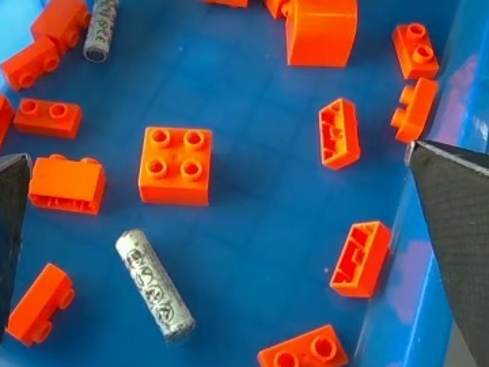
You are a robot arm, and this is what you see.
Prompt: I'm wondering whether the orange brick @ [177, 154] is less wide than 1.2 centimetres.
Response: No

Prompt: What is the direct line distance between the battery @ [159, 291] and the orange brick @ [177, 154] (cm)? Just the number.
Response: 5.9

